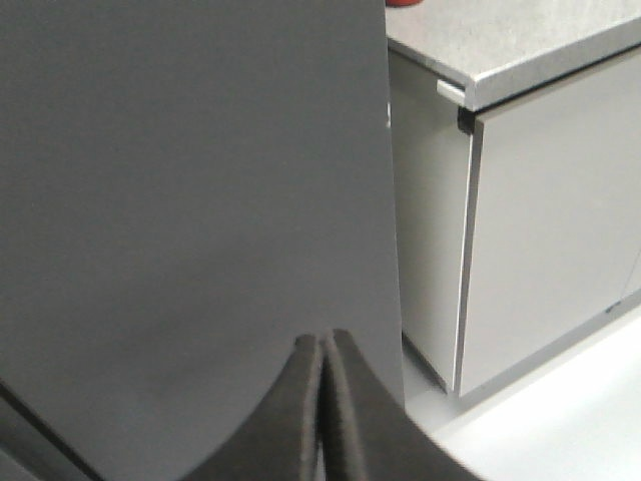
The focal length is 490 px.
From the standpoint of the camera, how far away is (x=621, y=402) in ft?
3.55

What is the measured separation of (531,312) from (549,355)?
21.2 cm

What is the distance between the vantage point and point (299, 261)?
456mm

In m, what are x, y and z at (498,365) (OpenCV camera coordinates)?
(0.402, 0.312, 1.141)

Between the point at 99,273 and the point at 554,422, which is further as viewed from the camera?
the point at 554,422

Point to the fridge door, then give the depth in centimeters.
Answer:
[191,200], 36.1 centimeters

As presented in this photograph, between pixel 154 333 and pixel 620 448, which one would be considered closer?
pixel 154 333

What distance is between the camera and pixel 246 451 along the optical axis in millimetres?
68

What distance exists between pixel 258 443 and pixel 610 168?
0.95m

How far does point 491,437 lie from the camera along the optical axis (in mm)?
1067

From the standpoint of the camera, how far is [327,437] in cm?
9.7

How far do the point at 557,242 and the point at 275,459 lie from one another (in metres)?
0.96

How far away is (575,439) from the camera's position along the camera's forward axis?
3.389 feet

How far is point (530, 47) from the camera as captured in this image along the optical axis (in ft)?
1.97

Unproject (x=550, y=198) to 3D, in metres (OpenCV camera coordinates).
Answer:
(0.370, -0.051, 0.809)

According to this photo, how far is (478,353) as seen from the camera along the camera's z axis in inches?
41.45

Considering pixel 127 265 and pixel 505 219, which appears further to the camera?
pixel 505 219
